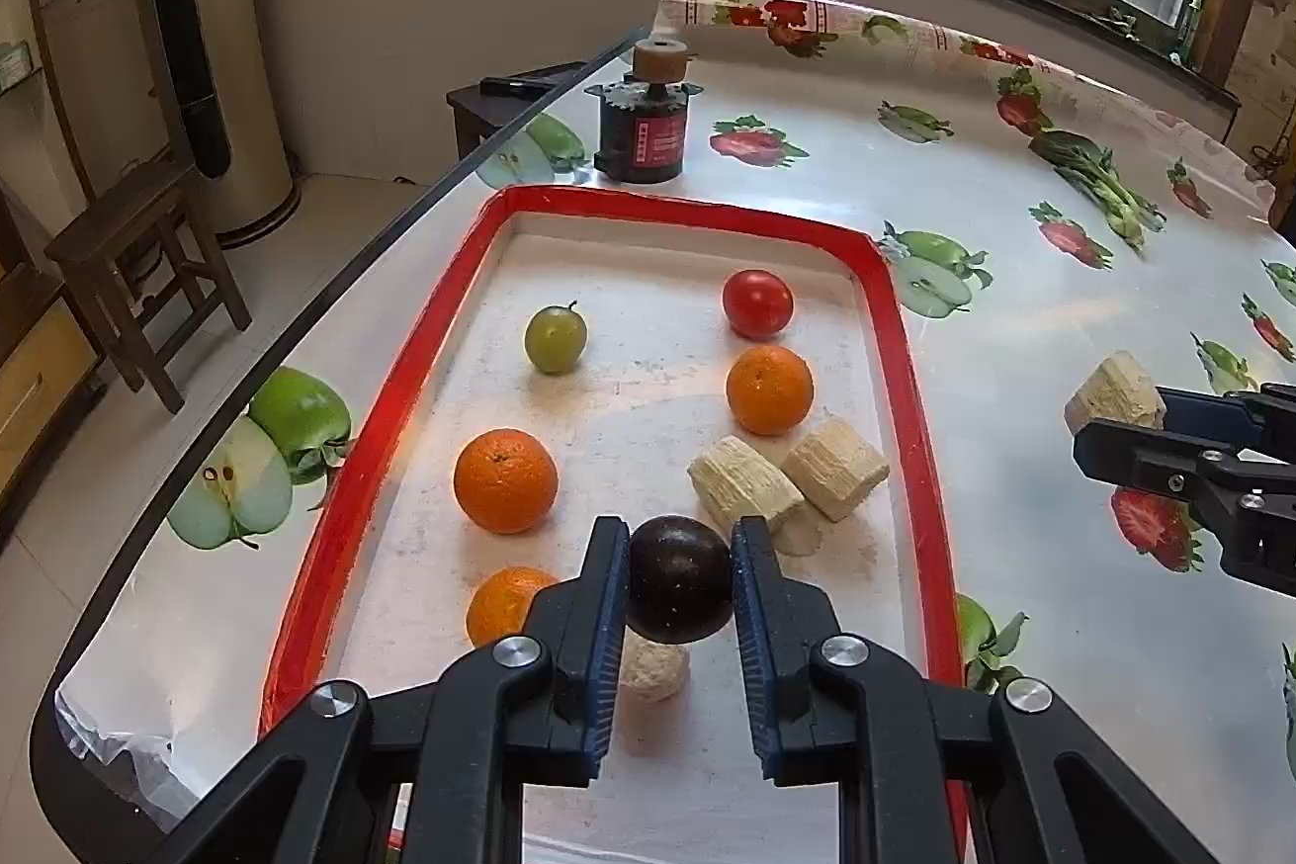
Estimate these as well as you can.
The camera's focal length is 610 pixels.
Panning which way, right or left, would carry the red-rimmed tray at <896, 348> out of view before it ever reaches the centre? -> left
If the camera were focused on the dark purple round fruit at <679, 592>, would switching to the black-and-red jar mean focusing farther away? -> yes
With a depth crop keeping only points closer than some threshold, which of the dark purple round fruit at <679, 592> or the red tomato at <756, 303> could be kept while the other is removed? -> the dark purple round fruit
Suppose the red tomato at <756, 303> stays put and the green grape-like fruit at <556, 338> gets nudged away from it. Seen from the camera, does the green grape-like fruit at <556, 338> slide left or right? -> left
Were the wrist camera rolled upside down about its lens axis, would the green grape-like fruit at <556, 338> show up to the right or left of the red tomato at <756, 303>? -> right
